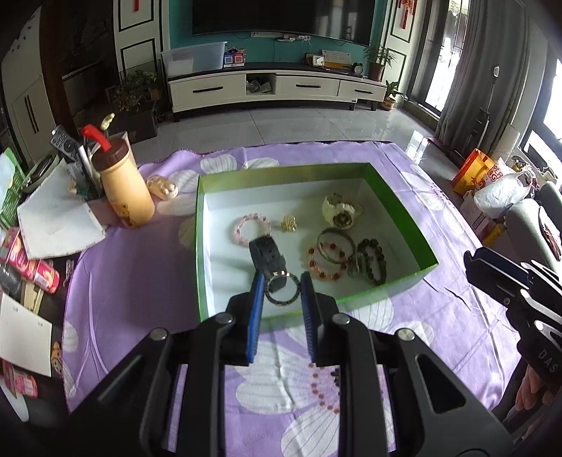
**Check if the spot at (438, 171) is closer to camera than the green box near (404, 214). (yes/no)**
No.

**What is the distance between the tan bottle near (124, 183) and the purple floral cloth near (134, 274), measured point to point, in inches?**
5.2

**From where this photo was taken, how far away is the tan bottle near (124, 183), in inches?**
9.8

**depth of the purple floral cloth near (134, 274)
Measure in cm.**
25.3

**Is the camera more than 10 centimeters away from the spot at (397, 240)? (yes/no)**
Yes.

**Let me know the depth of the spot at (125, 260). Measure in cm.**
26.5

